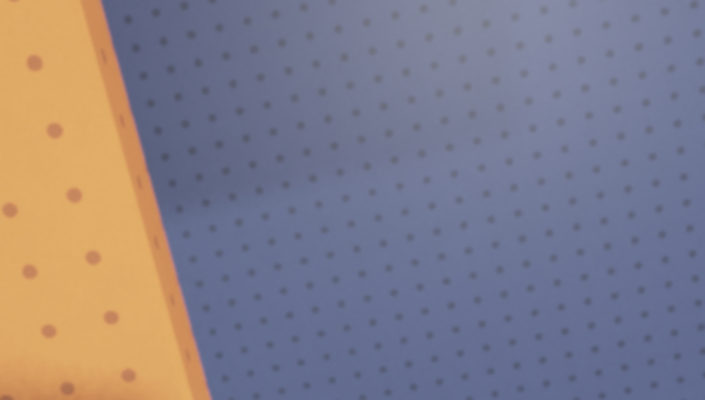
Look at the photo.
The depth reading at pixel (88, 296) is 24.4 cm.
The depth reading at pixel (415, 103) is 95.2 cm.
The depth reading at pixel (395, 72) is 94.3 cm.
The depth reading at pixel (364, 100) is 94.7 cm.
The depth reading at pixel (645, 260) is 101.0 cm.
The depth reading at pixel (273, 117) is 94.4 cm.
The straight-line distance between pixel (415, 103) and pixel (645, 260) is 26.6 cm.
